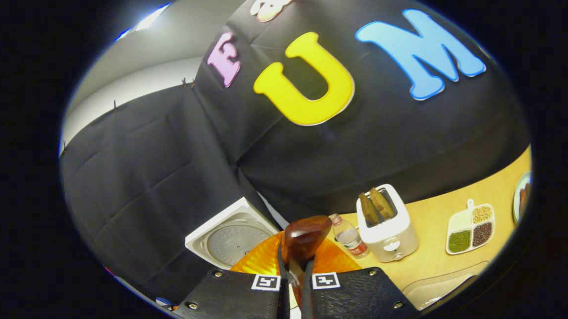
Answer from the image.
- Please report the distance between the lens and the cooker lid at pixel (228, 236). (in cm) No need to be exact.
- About 33 cm.
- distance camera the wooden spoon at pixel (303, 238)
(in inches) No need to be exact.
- About 3 in.
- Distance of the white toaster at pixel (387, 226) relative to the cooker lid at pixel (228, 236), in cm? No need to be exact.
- About 37 cm.
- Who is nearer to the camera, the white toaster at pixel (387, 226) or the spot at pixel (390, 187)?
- The white toaster at pixel (387, 226).
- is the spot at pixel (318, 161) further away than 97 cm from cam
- No.
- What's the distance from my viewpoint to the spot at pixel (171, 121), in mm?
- About 810 mm.
